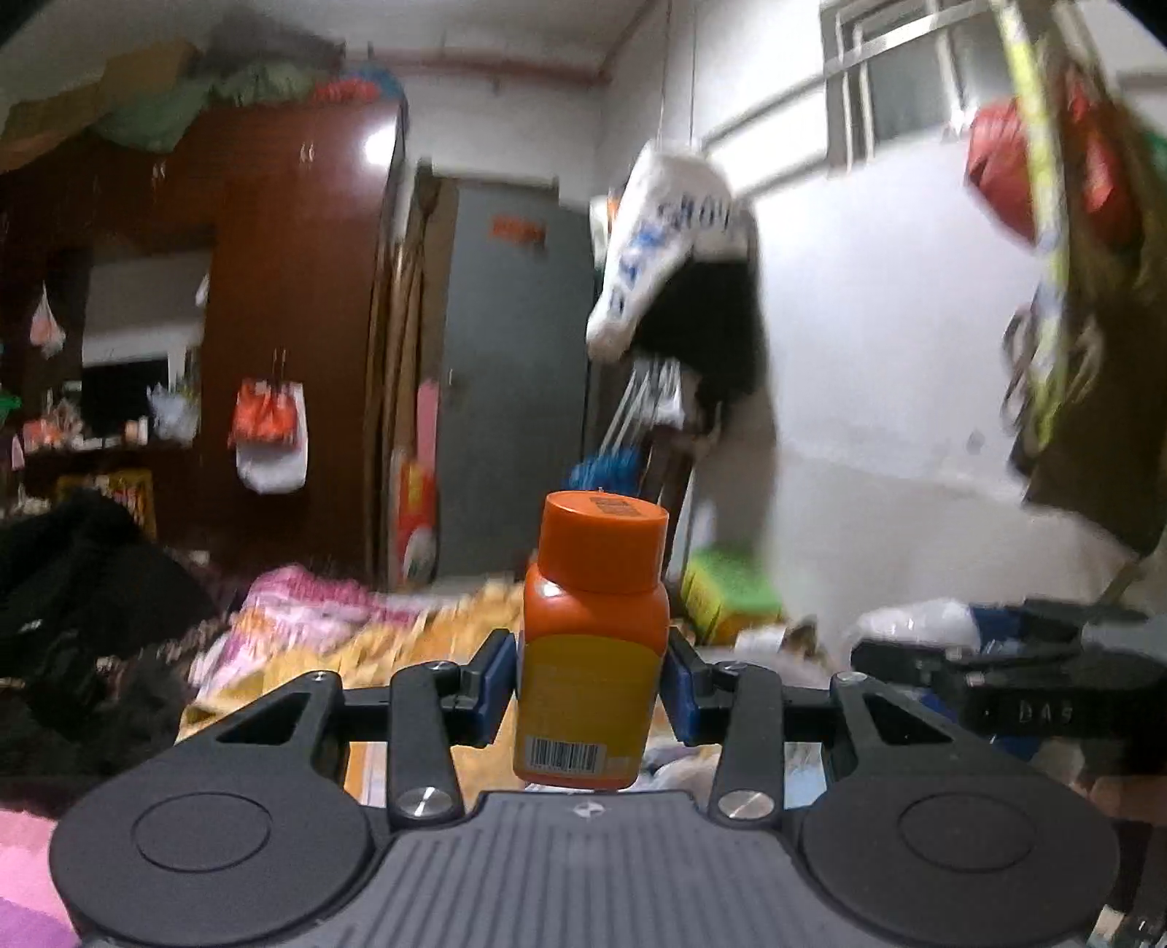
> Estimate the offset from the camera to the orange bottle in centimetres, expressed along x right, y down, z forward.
(0.2, 2.8, 12.2)
